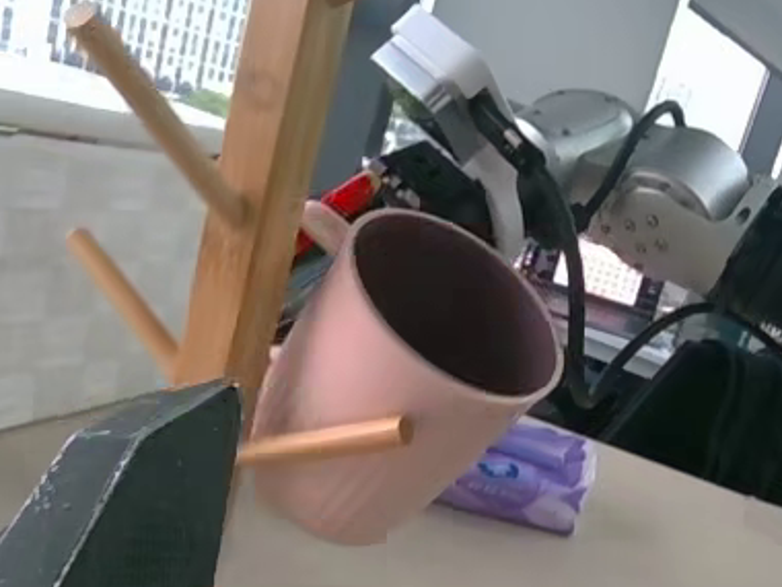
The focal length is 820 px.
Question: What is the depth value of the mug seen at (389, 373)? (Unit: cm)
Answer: 22.7 centimeters

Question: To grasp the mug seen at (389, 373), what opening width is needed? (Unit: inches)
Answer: 2.8 inches

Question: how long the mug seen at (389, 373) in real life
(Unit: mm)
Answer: 113 millimeters

